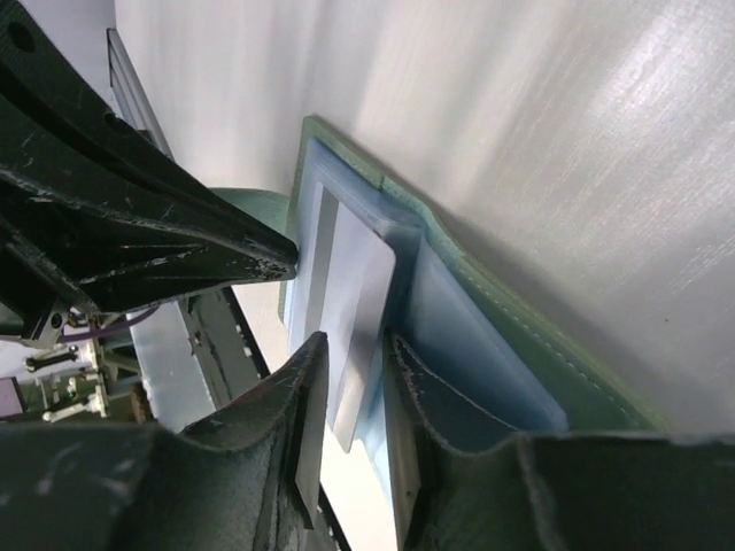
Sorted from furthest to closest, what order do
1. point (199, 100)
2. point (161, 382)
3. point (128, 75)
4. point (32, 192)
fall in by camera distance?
1. point (161, 382)
2. point (128, 75)
3. point (199, 100)
4. point (32, 192)

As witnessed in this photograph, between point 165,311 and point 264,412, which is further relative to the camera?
point 165,311

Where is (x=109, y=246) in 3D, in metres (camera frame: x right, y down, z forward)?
(-0.096, -0.012, 0.166)

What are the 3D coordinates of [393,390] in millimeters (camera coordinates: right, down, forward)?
(5, 23, 95)

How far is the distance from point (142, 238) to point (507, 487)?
0.534 ft

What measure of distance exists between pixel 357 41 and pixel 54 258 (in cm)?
12.5

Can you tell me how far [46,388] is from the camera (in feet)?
9.12

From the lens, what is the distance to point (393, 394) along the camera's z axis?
3.65 inches

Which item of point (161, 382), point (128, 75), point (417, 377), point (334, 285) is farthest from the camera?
point (161, 382)

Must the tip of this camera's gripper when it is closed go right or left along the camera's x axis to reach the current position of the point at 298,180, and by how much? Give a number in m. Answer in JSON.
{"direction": "left", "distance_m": 0.025}

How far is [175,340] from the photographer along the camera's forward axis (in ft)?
1.62

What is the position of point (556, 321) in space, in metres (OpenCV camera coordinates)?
(0.042, 0.010, 0.101)

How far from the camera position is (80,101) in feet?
0.46

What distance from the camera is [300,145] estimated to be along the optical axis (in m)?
0.18

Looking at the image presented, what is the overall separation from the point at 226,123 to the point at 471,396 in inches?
8.58

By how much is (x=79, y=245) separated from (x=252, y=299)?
0.392ft

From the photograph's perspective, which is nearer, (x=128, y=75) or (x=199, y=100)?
(x=199, y=100)

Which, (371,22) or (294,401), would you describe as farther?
(371,22)

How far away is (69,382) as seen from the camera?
2.75m

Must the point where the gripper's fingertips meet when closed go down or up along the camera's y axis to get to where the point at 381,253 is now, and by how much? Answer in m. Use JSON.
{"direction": "up", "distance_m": 0.028}

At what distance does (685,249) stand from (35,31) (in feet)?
0.57

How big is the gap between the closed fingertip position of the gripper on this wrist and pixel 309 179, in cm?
6.3

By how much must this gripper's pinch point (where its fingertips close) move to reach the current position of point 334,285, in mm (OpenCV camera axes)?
(-8, -18, 9)

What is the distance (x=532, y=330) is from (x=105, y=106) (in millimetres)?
149

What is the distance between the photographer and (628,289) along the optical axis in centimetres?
8.6

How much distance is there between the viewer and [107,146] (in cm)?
14.4

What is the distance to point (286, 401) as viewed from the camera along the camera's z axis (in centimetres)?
8.8
